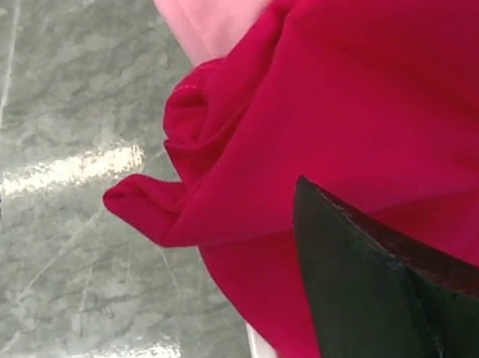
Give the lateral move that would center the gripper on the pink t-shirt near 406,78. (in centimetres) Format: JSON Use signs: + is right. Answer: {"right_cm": 8.1}
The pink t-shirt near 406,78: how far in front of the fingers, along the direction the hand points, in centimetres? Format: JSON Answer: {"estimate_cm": 3.5}
